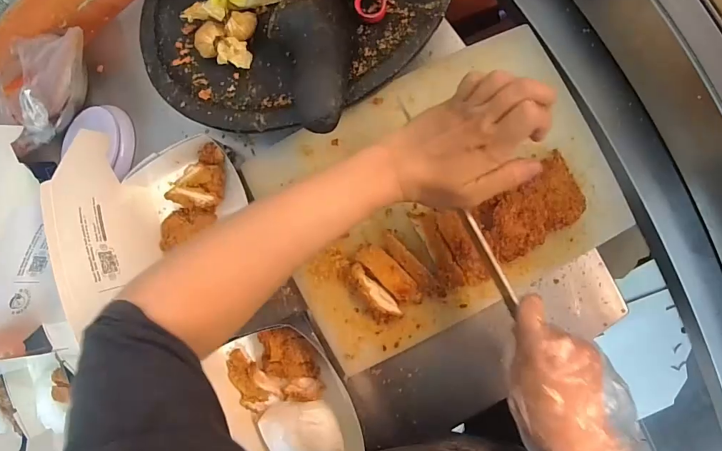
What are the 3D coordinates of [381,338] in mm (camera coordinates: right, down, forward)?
(19, 113, 430)

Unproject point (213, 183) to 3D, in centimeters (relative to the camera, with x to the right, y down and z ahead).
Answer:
(-15.8, -4.6, 45.3)

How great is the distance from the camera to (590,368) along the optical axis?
28.2 cm

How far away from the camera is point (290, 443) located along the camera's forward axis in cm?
41.4

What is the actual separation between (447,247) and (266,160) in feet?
0.690

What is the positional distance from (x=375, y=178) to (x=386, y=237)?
132 millimetres

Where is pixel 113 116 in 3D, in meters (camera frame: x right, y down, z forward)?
(-0.313, -0.138, 0.475)

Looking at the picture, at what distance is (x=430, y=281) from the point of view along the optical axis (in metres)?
0.418

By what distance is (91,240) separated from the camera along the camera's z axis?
1.194 ft

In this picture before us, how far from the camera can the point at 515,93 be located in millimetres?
273

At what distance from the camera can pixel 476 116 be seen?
0.959 ft

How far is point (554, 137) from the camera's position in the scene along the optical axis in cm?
41.2

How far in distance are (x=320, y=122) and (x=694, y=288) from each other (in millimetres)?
448

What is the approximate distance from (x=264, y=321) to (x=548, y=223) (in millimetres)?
311

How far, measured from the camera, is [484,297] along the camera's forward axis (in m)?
0.418

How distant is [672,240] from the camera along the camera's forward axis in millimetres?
406
